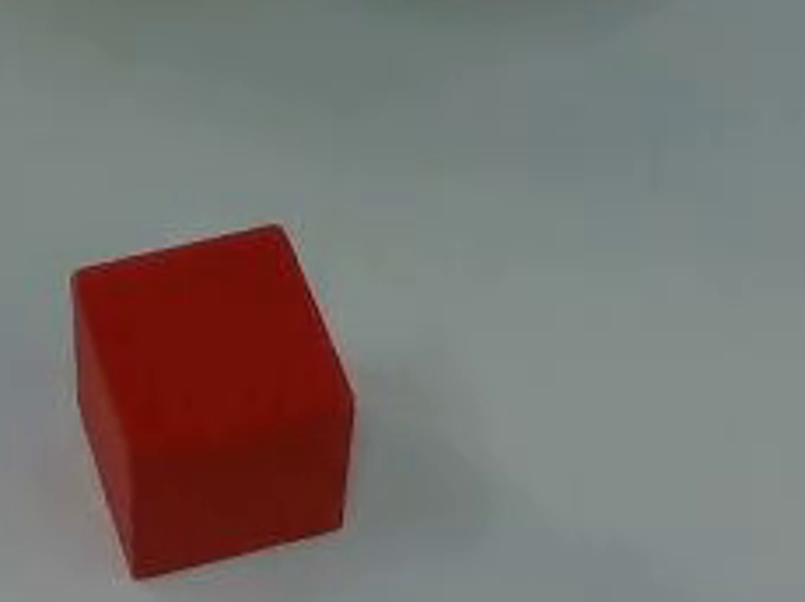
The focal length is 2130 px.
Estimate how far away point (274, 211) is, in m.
0.517
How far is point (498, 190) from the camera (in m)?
0.522
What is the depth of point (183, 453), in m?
0.417
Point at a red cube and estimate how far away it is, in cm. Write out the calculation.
Position in the image: (211, 383)
Edge pixels: (179, 246), (252, 552)
Size in the image = sqrt((252 - 179)**2 + (552 - 246)**2) = 315 px
Real size ~ 6.7 cm
Distance from the camera = focal length * real size / size in the image = 2130 * 6.7 / 315 = 45.3 cm
